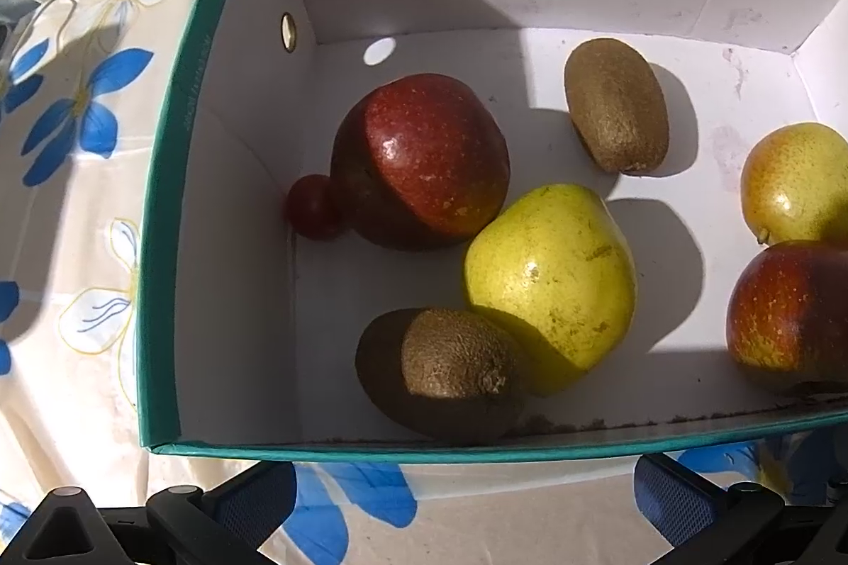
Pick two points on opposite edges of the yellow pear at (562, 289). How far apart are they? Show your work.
True size ≈ 5.7 cm
Edges: (505, 210), (608, 351)
Size in pixels = √((608 − 505)² + (351 − 210)²) = 175 px
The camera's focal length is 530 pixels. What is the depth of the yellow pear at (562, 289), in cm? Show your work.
Depth = focal length × true size ÷ size in pixels = 530 × 5.7 ÷ 175 = 17.3 cm
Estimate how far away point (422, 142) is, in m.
0.16
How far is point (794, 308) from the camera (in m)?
0.15
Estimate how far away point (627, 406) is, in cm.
20.6
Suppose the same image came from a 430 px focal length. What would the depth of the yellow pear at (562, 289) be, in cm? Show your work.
Depth = focal length × true size ÷ size in pixels = 430 × 5.7 ÷ 175 = 14.0 cm
